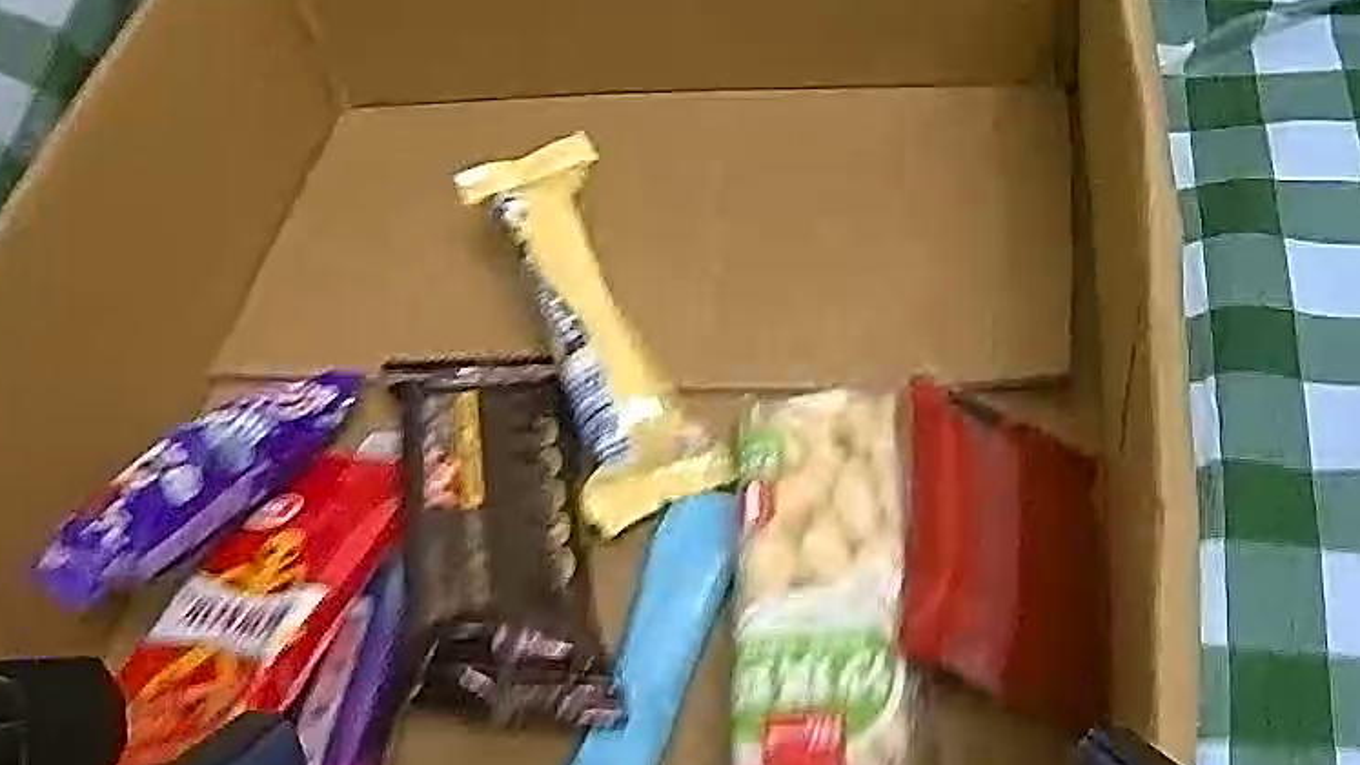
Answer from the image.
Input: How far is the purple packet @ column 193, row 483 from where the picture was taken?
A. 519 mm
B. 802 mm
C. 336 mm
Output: C. 336 mm
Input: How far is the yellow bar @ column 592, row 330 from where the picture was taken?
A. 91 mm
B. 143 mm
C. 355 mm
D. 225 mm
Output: C. 355 mm
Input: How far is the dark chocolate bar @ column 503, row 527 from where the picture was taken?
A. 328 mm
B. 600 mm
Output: A. 328 mm
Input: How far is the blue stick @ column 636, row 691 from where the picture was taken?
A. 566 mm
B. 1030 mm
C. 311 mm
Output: C. 311 mm
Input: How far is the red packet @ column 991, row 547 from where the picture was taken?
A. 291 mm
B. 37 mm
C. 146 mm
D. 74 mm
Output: A. 291 mm
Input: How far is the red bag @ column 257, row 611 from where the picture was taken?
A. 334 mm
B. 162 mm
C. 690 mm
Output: A. 334 mm
